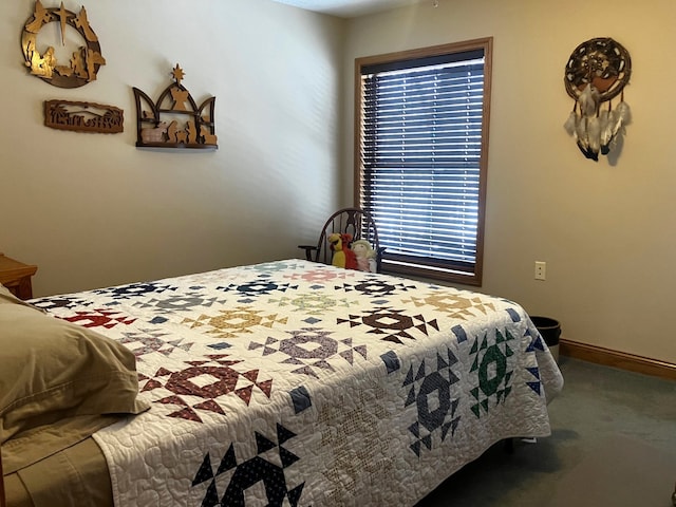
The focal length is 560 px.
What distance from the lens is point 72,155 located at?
2.94 metres

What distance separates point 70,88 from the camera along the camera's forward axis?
2.88 metres

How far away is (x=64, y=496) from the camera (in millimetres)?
1030

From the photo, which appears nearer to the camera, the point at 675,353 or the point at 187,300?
the point at 187,300

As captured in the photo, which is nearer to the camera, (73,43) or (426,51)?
(73,43)

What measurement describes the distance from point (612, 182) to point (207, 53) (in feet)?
8.22

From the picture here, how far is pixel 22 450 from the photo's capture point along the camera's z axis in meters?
1.07

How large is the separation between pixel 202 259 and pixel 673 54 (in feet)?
9.48

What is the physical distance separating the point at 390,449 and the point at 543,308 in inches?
85.5

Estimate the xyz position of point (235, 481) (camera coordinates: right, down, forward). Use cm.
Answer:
(-23, 52, 127)

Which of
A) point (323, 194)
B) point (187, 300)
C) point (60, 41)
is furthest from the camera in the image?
point (323, 194)

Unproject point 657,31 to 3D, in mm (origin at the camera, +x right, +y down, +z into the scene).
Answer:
(1644, -1144, 2879)

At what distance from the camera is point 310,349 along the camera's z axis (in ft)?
5.47

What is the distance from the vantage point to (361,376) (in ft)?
5.16

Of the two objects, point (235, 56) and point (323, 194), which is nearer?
point (235, 56)

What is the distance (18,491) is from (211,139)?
2.78 meters

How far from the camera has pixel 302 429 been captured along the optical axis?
141cm

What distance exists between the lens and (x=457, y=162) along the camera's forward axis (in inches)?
151

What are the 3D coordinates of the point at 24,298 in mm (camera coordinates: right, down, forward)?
(-1380, 198, 2467)

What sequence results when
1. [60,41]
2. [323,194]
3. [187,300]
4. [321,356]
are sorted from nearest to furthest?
[321,356] < [187,300] < [60,41] < [323,194]

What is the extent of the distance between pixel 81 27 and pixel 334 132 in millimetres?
1981

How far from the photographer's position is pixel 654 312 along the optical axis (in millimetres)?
3062

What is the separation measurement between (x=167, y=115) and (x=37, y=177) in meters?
0.82
